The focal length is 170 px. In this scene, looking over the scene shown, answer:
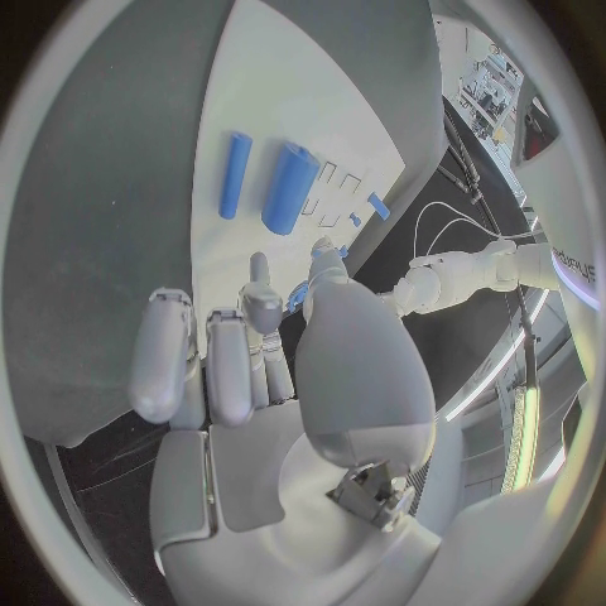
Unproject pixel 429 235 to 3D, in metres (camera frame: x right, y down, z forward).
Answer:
(0.589, -0.237, 0.593)

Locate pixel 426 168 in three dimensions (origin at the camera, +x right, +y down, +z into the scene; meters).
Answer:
(0.408, -0.338, 0.379)

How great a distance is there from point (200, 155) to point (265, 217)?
0.068 meters

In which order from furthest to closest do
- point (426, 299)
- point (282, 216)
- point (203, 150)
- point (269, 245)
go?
point (426, 299), point (269, 245), point (282, 216), point (203, 150)

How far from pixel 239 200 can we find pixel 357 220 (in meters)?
0.209

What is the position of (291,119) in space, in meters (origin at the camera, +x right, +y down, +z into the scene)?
(-0.004, -0.110, 0.099)

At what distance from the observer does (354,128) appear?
0.138 m

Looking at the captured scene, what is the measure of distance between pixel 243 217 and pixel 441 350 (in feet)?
3.698

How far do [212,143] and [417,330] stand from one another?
42.15 inches

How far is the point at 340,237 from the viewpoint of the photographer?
12.77 inches

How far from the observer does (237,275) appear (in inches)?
7.93

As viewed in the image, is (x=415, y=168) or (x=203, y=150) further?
(x=415, y=168)

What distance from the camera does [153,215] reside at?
87 mm

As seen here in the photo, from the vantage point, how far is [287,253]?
24.3 centimetres

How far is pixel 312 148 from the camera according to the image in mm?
132

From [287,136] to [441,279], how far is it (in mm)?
407

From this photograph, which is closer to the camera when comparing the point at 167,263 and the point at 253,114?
the point at 253,114

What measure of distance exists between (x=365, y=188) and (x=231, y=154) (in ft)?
0.776

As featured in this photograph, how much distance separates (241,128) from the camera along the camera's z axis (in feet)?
0.278

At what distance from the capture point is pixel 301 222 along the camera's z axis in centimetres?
20.9

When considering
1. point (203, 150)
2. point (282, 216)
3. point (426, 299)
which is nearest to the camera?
point (203, 150)

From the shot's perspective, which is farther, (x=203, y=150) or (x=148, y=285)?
(x=148, y=285)

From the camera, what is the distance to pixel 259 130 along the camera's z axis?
9.3 centimetres
